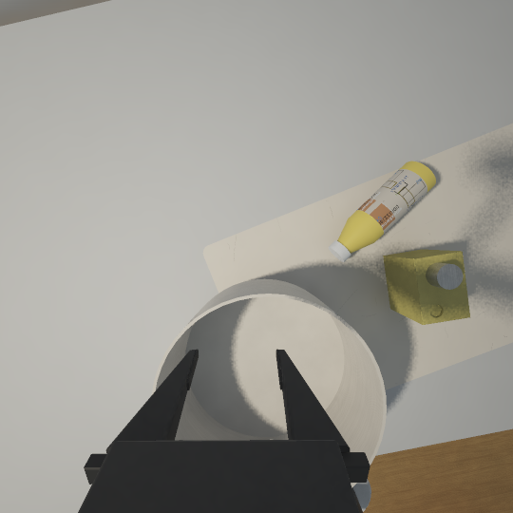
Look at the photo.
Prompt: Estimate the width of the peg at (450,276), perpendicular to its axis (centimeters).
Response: 3 cm

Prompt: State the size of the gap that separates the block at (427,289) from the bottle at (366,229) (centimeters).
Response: 3 cm

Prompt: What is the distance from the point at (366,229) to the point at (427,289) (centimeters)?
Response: 10 cm

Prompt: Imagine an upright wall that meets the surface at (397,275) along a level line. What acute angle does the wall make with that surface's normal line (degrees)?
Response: 90°

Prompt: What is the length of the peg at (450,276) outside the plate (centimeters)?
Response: 2 cm

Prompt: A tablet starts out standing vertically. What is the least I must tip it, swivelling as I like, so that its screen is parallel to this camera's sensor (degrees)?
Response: 87°

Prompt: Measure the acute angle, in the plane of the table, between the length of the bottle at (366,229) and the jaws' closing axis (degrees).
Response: 44°

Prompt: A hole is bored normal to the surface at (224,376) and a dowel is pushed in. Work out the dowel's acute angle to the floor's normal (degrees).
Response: 0°

